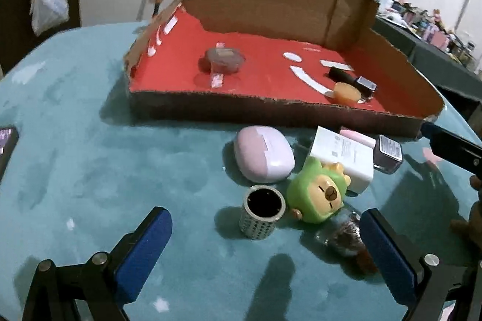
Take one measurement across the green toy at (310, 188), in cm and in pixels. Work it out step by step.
True size ≈ 3.8 cm
Opposite edges: (291, 182), (342, 199)
Size in the image = √((342 − 291)² + (199 − 182)²) = 54 px
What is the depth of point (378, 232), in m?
0.085
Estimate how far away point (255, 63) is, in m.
0.310
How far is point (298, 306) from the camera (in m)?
0.115
